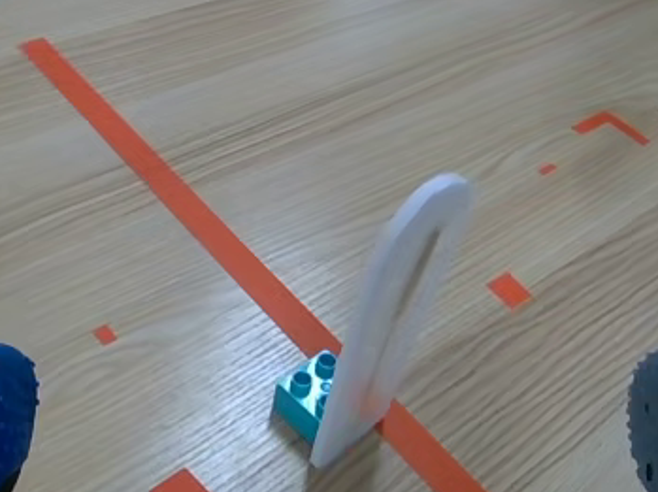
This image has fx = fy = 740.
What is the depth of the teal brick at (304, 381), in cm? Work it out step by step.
Physical size ≈ 3.4 cm
Opposite edges: (292, 427), (312, 356)
Apparent size = √((312 − 292)² + (427 − 356)²) = 74 px
Distance = focal length × physical size / apparent size = 740 × 3.4 / 74 = 34.0 cm
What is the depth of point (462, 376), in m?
0.367
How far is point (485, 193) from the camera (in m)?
0.456
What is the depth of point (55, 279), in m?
0.368
